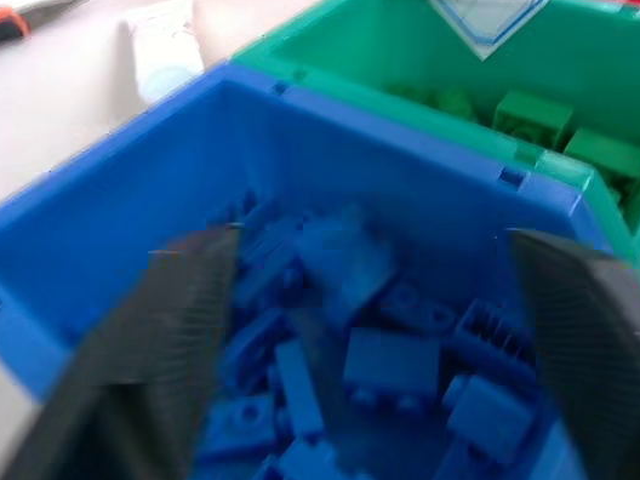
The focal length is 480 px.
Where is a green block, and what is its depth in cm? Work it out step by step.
Position in the image: (531, 119)
Edge pixels: (497, 107), (566, 130)
Span in pixels = sqrt((566 - 497)^2 + (130 - 107)^2) = 73 px
True span ≈ 3.6 cm
Distance = focal length * true span / span in pixels = 480 * 3.6 / 73 = 23.7 cm
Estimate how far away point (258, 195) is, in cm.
22.7
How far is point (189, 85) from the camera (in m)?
0.197
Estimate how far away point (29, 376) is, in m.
0.116
